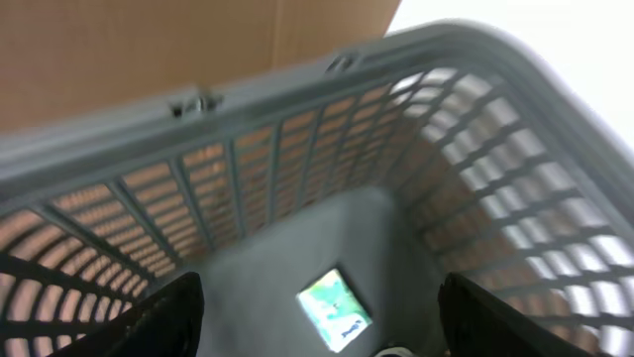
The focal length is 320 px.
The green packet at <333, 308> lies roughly 0.311 m from the fingertips.
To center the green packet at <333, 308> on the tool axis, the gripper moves 0.017 m right and 0.234 m down.
